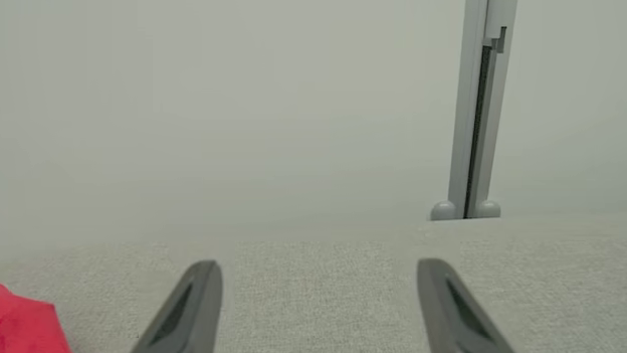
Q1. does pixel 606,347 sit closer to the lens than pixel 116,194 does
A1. Yes

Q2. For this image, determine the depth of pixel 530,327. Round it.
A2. 30 centimeters

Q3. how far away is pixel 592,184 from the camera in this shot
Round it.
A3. 79 centimeters

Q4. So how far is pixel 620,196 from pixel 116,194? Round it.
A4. 83 centimeters

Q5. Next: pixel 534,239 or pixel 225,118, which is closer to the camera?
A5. Pixel 534,239

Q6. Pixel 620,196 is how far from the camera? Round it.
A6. 80 centimeters

